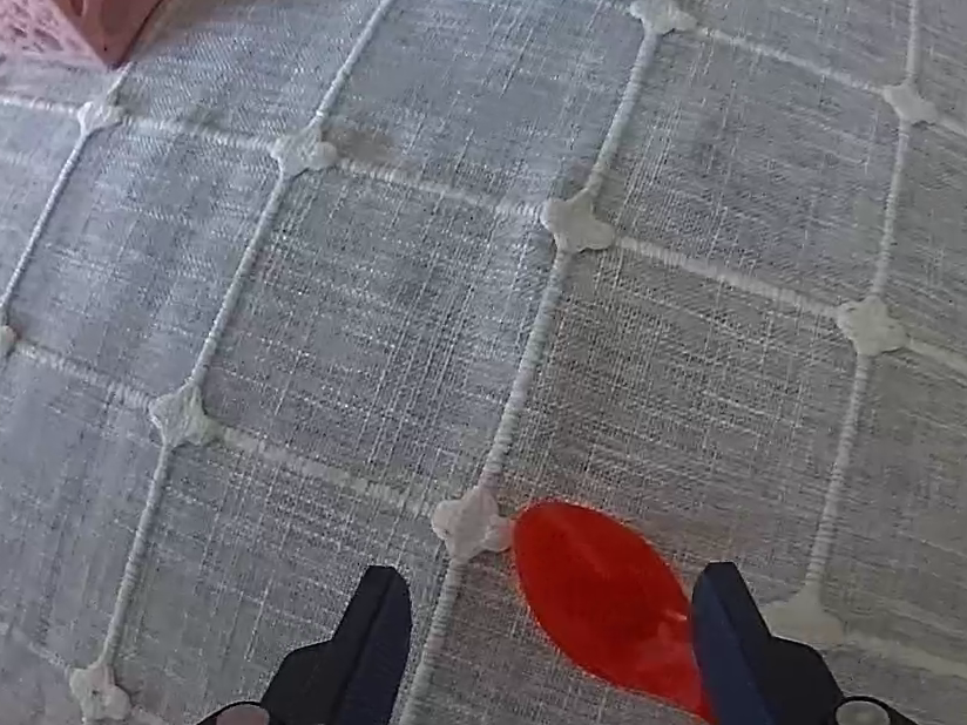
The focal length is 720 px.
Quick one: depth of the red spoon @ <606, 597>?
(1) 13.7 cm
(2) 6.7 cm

1

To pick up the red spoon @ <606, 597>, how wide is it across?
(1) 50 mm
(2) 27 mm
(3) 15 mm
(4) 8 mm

2

